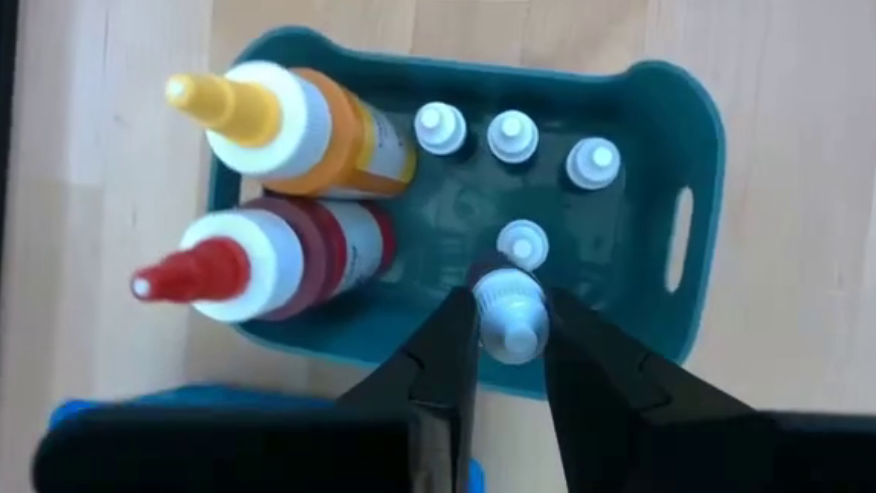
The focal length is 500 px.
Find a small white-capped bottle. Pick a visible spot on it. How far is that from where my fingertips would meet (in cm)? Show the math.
Where the fingertips would meet: pixel (506, 309), depth: about 11.0 cm
Small white-capped bottle: pixel (522, 238), depth: about 17.2 cm
Ahead = object depth - fingertip depth = 17.2 - 11.0 = 6.2 cm
Right of the fingertips: about 1.1 cm
Down from the fingertips: about -1.4 cm
Straight-line distance = sqrt(ahead^2 + right^2 + down^2) = sqrt(6.2^2 + 1.1^2 + (-1.4)^2) = 6.5 cm
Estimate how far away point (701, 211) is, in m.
0.144
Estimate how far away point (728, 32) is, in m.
0.194
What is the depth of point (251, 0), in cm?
21.9
